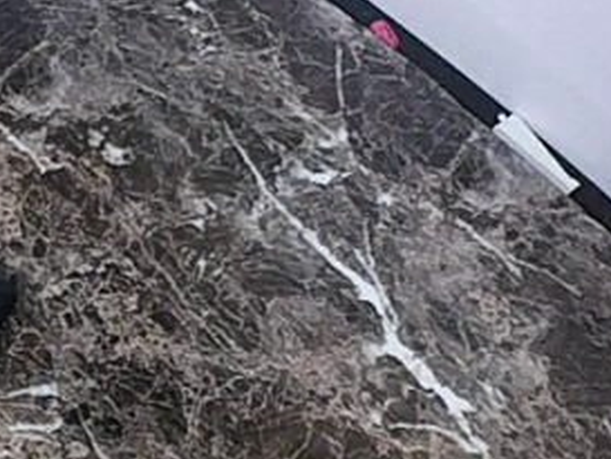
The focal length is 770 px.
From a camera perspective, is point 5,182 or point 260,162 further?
point 260,162

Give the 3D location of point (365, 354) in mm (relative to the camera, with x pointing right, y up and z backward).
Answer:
(30, -61, -374)

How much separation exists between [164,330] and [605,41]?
0.278m

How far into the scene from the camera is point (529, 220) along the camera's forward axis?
0.427m

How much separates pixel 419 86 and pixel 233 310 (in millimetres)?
178

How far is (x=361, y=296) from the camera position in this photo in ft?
1.267

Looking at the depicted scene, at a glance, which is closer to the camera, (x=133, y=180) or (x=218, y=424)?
(x=218, y=424)

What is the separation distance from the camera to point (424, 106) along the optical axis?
0.442 meters

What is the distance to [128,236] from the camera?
37.1cm

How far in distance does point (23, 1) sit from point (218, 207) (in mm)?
173

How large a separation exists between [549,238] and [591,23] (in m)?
0.120

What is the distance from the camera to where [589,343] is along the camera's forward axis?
404 millimetres

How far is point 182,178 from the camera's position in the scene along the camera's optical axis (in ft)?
1.281

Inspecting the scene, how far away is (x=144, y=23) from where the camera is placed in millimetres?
424

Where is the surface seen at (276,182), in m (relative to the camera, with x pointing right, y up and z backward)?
(-0.015, 0.025, -0.402)

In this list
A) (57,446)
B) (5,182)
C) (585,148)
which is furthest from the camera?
(585,148)

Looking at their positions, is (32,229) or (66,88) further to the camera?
(66,88)

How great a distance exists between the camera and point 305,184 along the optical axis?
0.405 metres

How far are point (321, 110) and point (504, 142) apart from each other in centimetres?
11.3

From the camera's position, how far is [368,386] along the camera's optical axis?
36.8 cm

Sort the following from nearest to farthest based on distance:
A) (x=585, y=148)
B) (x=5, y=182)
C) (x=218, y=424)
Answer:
(x=218, y=424) → (x=5, y=182) → (x=585, y=148)

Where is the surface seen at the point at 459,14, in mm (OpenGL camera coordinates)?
(97, 127, -449)

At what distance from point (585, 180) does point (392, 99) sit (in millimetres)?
139
